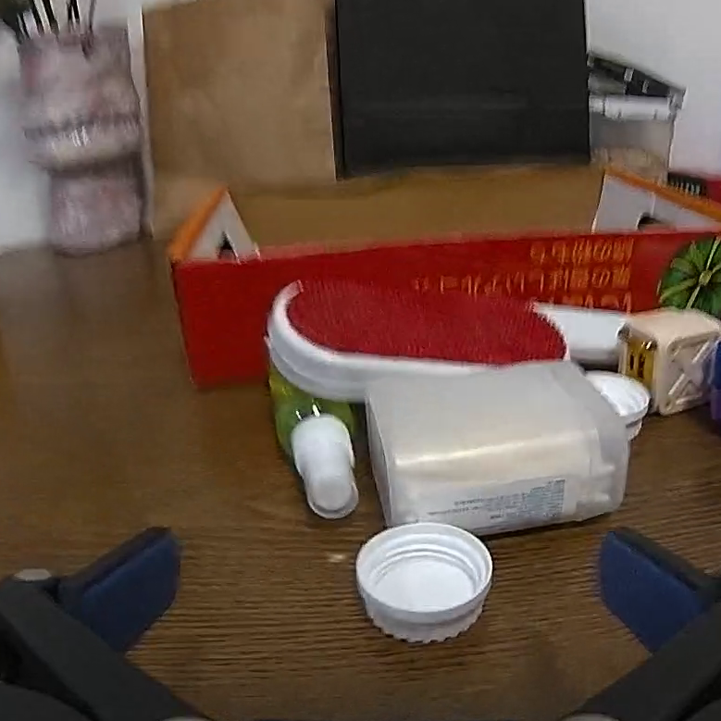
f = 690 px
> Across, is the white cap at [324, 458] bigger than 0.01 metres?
Yes.
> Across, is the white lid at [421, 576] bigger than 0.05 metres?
No.
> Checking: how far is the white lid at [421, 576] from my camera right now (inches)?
Approximately 7.7 inches.
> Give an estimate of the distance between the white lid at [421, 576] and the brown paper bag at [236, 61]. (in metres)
Approximately 0.622 metres.
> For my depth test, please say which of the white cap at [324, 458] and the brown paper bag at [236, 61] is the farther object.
The brown paper bag.
